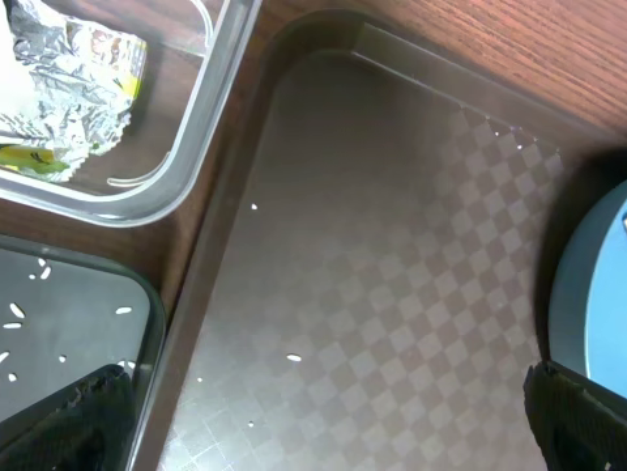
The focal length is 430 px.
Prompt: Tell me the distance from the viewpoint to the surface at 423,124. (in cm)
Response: about 23.2 centimetres

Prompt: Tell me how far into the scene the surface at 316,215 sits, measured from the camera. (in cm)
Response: about 21.5 centimetres

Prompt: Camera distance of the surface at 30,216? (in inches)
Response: about 7.3 inches

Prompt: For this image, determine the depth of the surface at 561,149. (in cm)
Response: about 25.6 centimetres

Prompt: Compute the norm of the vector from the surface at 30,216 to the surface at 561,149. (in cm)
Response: about 28.7 centimetres

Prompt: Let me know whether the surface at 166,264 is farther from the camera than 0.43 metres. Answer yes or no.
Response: no

